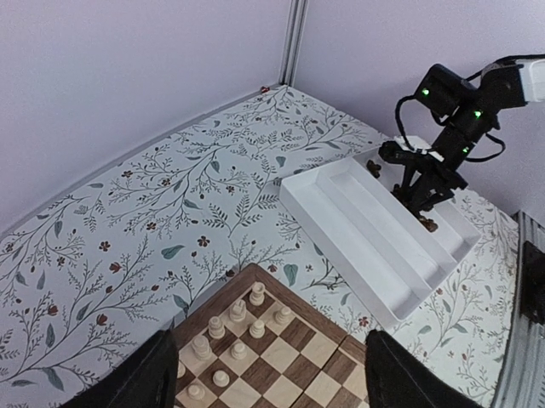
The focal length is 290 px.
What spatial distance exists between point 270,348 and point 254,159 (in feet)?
1.090

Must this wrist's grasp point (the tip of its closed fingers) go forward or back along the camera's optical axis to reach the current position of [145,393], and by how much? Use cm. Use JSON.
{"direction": "back", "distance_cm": 2.8}

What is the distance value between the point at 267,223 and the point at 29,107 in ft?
1.304

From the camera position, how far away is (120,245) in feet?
1.184

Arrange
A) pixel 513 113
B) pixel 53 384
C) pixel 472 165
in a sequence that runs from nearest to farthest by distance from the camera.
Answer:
pixel 53 384, pixel 513 113, pixel 472 165

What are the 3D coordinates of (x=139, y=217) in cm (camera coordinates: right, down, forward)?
(-19.3, 2.5, 39.8)

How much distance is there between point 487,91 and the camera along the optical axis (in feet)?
0.975

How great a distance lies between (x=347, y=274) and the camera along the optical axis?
36.3 centimetres

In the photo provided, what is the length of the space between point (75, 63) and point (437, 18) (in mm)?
674

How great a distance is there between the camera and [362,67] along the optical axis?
639 mm

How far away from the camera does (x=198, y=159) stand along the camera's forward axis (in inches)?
19.66

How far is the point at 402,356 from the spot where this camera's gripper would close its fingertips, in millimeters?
45

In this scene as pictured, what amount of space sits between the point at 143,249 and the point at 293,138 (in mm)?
362

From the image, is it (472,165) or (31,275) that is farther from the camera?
(472,165)

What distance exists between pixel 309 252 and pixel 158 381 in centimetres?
33.4

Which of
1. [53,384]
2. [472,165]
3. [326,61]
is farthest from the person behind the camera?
[326,61]

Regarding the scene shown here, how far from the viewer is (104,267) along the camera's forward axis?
1.096 ft

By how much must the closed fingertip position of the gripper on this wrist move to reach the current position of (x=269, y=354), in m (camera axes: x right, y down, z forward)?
(-0.001, 0.108, 0.179)

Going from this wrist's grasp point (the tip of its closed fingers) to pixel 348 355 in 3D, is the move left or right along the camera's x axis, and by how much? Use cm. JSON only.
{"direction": "right", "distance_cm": 8.5}

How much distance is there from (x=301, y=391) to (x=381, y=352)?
0.222m

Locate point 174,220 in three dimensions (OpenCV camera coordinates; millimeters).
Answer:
(-138, 29, 402)

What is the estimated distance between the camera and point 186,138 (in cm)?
53.3

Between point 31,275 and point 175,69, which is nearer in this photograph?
point 31,275

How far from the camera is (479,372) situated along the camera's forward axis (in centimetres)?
28.4

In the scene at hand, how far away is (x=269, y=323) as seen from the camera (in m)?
0.296

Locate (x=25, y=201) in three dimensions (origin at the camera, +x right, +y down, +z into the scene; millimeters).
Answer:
(-402, 1, 361)

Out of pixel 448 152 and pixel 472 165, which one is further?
pixel 472 165
